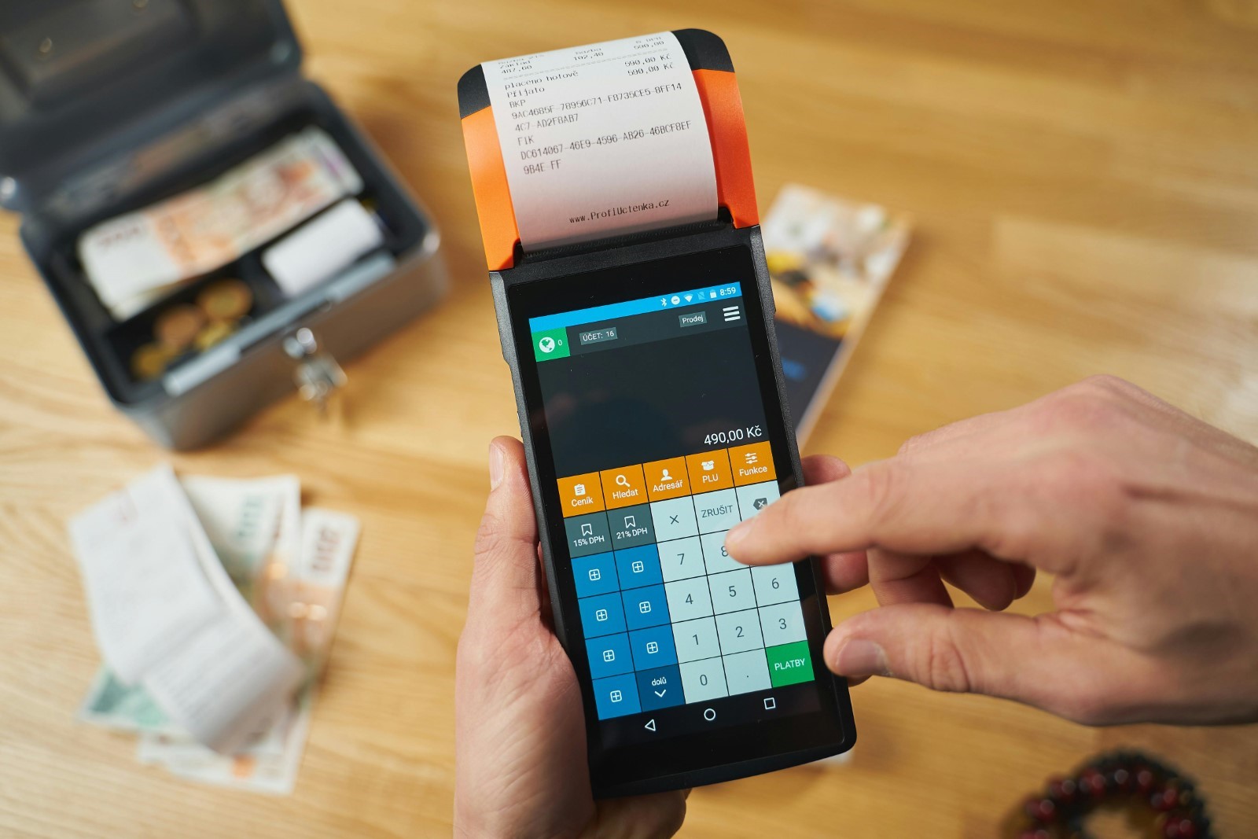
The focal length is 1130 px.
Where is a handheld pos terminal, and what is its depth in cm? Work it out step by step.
Position in the image: (653, 406)
Endpoints: (584, 48), (716, 778)
Span in pixels = sqrt((716 - 584)^2 + (778 - 48)^2) = 742 px
True span: about 24.2 cm
Distance = focal length * true span / span in pixels = 1130 * 24.2 / 742 = 36.9 cm
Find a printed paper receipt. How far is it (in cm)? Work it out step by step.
Position in the image: (603, 138)
Endpoints: (494, 121), (711, 159)
Span in pixels = sqrt((711 - 494)^2 + (159 - 121)^2) = 220 px
True span: about 6.8 cm
Distance = focal length * true span / span in pixels = 1130 * 6.8 / 220 = 34.9 cm
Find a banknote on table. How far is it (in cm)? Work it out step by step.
Position in the image: (312, 650)
Endpoints: (222, 784), (355, 520)
Span in pixels = sqrt((355 - 222)^2 + (784 - 520)^2) = 296 px
True span: about 12.3 cm
Distance = focal length * true span / span in pixels = 1130 * 12.3 / 296 = 47.0 cm
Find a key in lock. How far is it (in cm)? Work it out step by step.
Position in the image: (314, 370)
Endpoints: (297, 329), (327, 414)
Span in pixels = sqrt((327 - 297)^2 + (414 - 329)^2) = 90 px
True span: about 4.0 cm
Distance = focal length * true span / span in pixels = 1130 * 4.0 / 90 = 50.2 cm
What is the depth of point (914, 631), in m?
0.337
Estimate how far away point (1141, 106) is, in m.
0.566
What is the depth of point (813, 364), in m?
0.501
